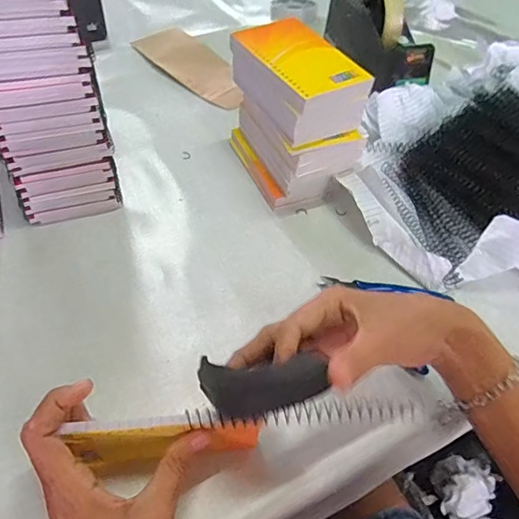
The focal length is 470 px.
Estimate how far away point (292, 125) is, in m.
0.446
